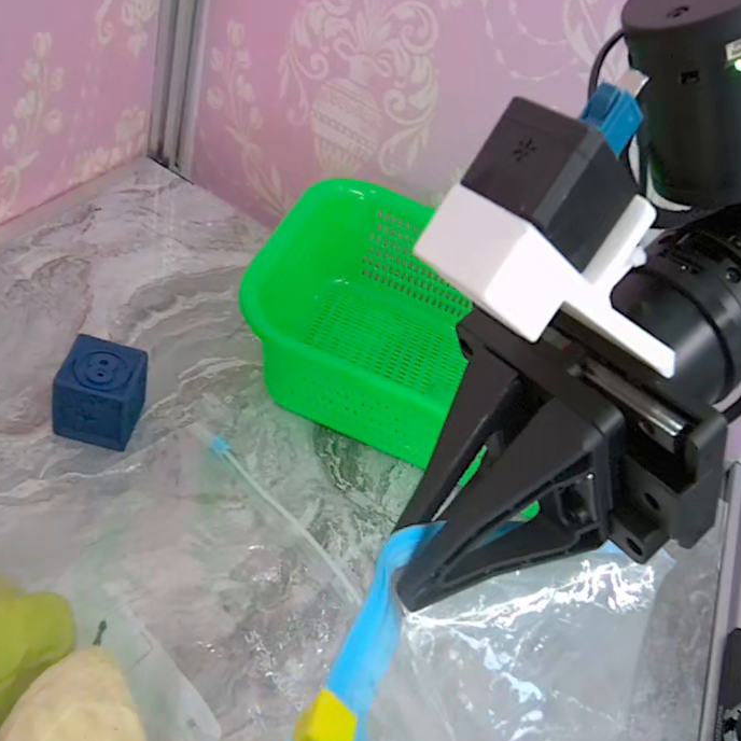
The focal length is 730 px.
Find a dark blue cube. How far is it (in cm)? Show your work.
Position in the image: (99, 386)
Edges: (86, 441), (113, 343)
Size in the image = √((113 - 86)² + (441 - 343)²) = 102 px
Actual size ≈ 7.2 cm
Depth = focal length × actual size / size in the image = 730 × 7.2 / 102 = 51.5 cm
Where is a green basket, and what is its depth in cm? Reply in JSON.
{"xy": [350, 309], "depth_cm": 74.3}
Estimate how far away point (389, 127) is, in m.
0.751
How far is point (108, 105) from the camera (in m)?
0.758
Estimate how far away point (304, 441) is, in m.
0.619
